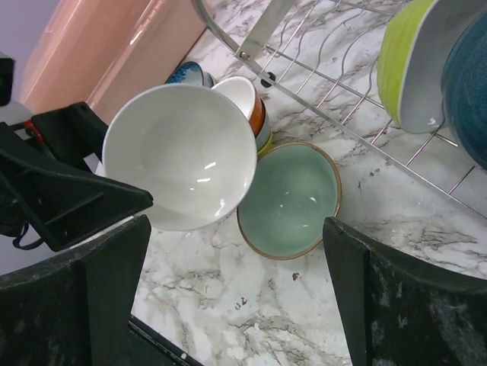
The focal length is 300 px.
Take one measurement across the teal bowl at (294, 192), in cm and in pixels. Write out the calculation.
True size ≈ 11.8 cm
Opposite edges: (266, 257), (316, 146)
Size in the image = √((316 - 266)² + (257 - 146)²) = 122 px
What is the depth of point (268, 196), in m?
0.34
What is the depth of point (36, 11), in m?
0.72
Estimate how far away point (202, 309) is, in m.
0.41
